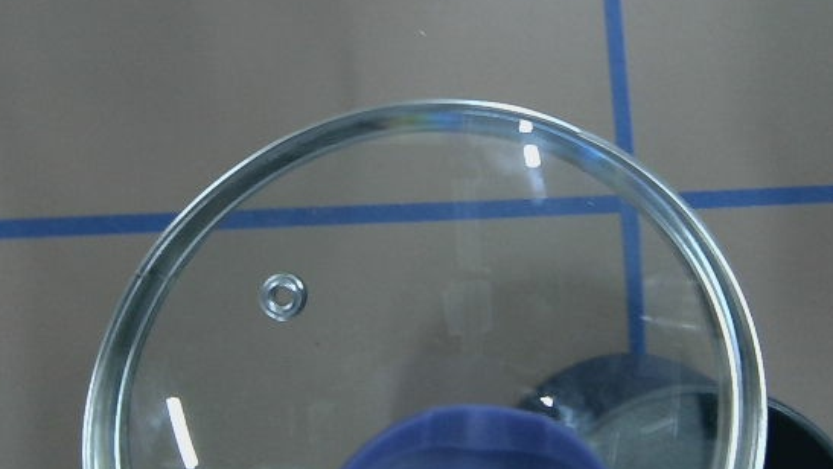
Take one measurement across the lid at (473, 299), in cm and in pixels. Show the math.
Actual size: about 17.8 cm
Edges: (123, 301), (741, 299)
Apparent size = sqrt((741 - 123)^2 + (301 - 299)^2) = 618 px
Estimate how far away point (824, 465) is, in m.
0.326
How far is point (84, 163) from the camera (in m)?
0.368
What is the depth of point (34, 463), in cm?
35.7
